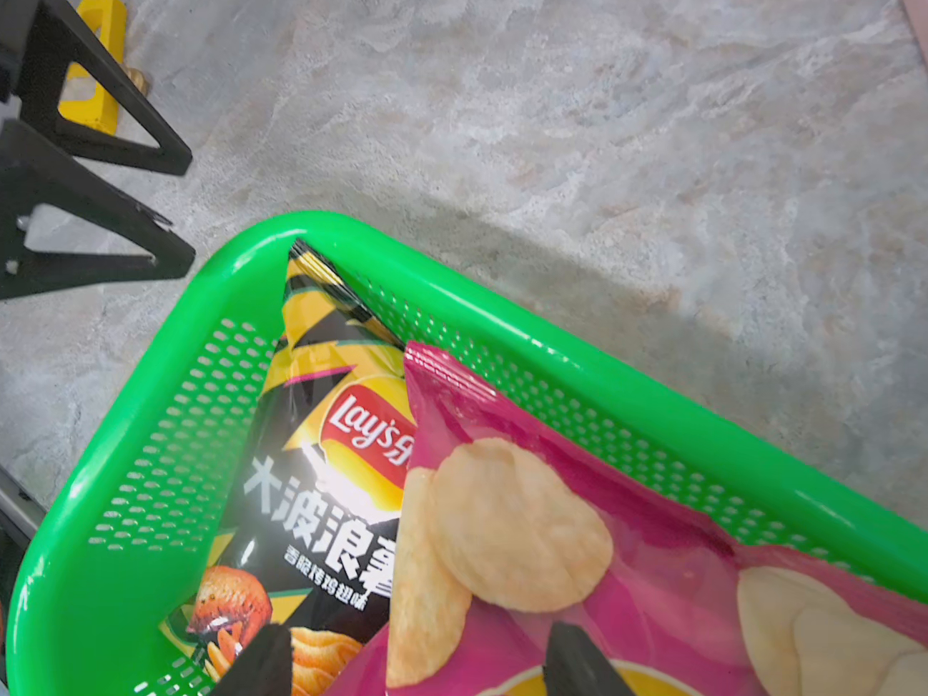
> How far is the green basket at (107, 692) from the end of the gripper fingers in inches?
9.4 inches.
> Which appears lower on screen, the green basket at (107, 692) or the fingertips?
The green basket at (107, 692).
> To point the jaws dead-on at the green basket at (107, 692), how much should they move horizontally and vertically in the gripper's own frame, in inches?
Left: 6.3 inches, down: 6.2 inches.
